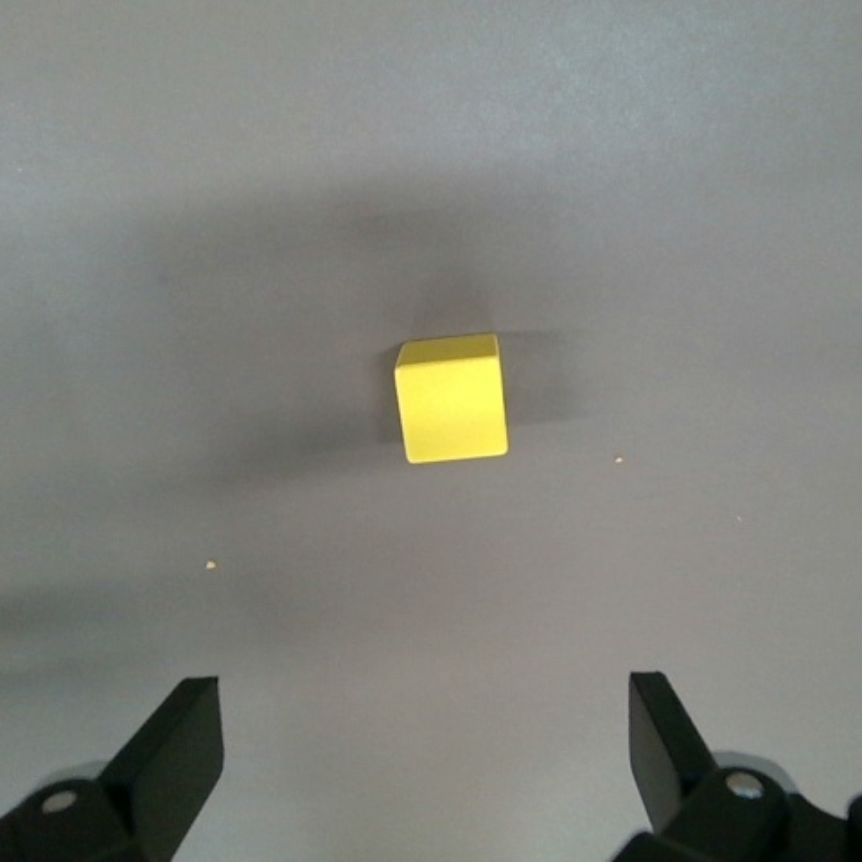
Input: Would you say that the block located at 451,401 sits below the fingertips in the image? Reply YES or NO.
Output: NO.
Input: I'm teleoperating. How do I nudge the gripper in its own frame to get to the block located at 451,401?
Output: Right: 3 millimeters / up: 56 millimeters / forward: 171 millimeters.
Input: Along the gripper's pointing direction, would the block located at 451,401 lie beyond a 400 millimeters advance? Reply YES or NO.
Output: NO.
